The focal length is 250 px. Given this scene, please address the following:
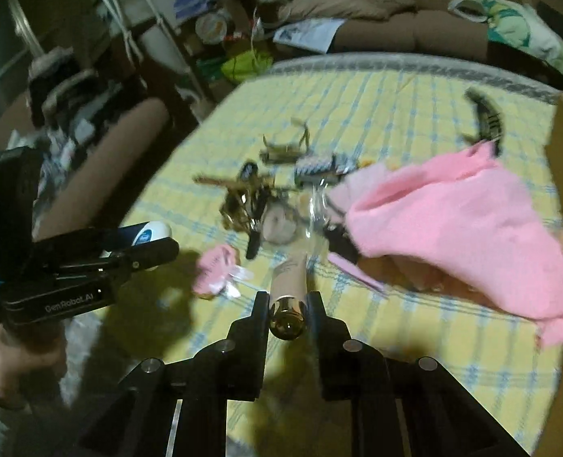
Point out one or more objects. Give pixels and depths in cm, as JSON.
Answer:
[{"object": "pink cloth", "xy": [455, 222], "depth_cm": 11.4}, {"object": "cosmetic tube", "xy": [289, 283], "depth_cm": 13.0}]

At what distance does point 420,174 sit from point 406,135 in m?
0.14

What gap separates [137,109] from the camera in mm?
719

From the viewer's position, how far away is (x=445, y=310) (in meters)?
0.14

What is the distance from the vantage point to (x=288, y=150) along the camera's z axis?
280mm

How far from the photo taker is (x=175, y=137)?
2.733ft

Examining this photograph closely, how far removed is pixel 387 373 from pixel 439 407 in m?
0.02

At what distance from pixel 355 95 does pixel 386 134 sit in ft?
0.37

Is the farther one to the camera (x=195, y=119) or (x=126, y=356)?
(x=195, y=119)

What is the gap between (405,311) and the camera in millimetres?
147

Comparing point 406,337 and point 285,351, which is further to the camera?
point 285,351

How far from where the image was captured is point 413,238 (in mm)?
116

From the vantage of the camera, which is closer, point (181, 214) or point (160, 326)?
point (160, 326)

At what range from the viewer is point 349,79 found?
35.4cm

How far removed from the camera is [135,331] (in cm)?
20.7

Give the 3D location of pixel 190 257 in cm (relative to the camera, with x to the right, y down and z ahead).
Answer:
(-9.2, 2.9, 23.9)

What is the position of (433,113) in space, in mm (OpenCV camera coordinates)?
(193, -148, 250)

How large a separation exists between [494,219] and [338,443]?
17.4 cm
